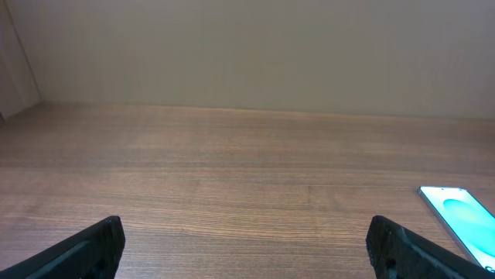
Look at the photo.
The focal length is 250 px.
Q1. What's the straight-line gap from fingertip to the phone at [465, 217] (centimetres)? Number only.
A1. 36.6

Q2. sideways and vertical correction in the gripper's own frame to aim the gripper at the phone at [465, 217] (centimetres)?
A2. right: 28.1 and down: 15.8

